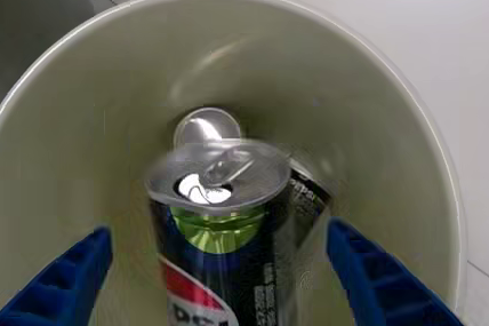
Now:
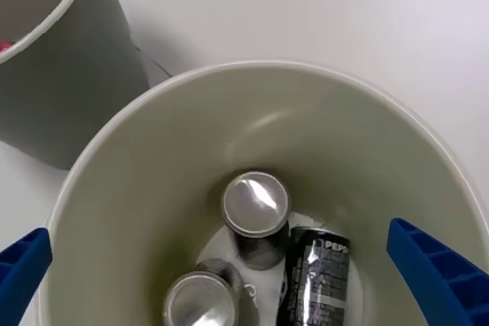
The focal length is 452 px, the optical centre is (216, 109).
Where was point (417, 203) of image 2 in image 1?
[375, 137]
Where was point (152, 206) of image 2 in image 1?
[97, 157]
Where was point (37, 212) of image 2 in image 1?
out of view
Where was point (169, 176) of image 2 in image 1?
[112, 124]
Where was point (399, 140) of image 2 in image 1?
[354, 73]
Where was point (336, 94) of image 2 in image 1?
[283, 25]
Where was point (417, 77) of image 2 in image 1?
out of view
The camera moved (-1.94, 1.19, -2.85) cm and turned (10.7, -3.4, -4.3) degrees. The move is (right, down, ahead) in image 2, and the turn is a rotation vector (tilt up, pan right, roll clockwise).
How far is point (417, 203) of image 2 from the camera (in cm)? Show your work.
Match in image 1: (375, 137)
Lens distortion: small
Without the rotation = (375, 137) rotated by (-10.7, 3.4, 4.3) degrees = (406, 239)
Disparity in y = 239 - 203 = 36 px
Pixels from centre = 239 - 109 = 130 px
Depth = (focal length * move down - pixels from centre * move ahead) / disparity = (452 * 1.19 - 130 * (-2.85)) / 36 = (537.88 - (-370.5)) / 36 = 908.38 / 36 = 25.2 cm
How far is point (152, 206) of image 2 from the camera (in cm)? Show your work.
Match in image 1: (97, 157)
Lens distortion: small
Without the rotation = (97, 157) rotated by (-10.7, 3.4, 4.3) degrees = (115, 235)
Disparity in x = 115 - 152 = -37 px
Pixels from centre = 115 - 216 = -101 px
Depth = (focal length * move right - pixels from centre * move ahead) / disparity = (452 * (-1.94) - (-101) * (-2.85)) / (-37) = (-876.88 - 287.85) / (-37) = -1164.73 / (-37) = 31.5 cm
